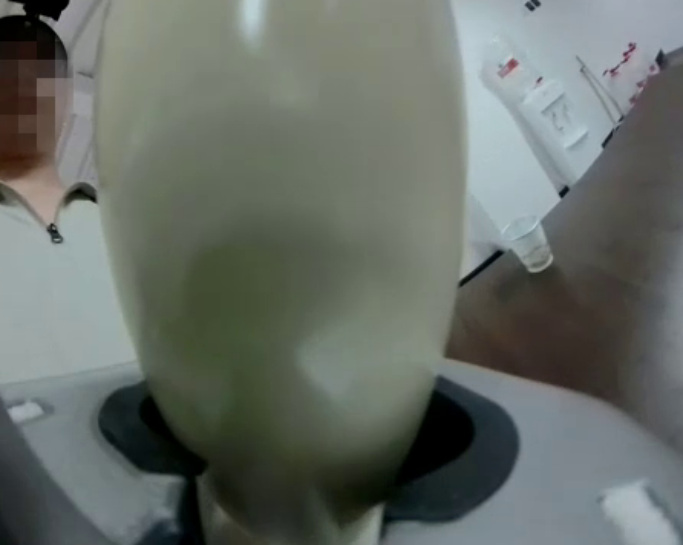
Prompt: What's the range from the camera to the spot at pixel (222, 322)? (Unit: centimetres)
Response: 5.1 centimetres

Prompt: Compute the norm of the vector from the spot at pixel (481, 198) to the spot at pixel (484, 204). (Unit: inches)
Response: 1.8 inches

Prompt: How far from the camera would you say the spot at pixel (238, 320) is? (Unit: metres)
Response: 0.052 metres

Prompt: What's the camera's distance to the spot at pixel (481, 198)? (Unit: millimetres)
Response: 1335 millimetres

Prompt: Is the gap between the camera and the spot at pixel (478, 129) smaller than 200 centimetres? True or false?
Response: true

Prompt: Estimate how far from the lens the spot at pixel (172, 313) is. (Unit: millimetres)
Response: 50 millimetres

